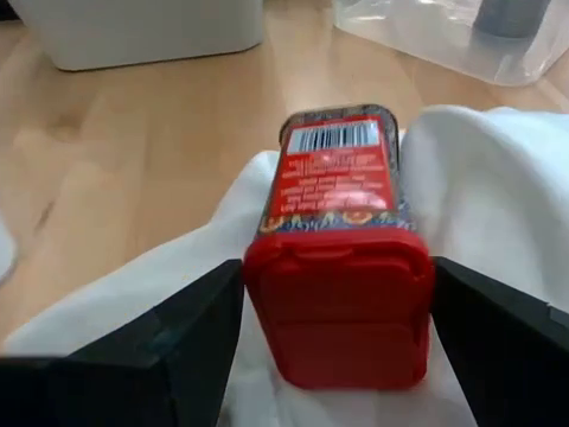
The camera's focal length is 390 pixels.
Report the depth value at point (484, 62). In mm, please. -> 292 mm
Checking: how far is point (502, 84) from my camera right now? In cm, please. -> 27.3 cm
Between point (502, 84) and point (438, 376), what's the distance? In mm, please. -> 239 mm
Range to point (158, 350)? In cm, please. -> 6.0 cm
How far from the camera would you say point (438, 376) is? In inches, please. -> 4.6 in
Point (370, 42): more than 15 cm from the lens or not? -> Yep
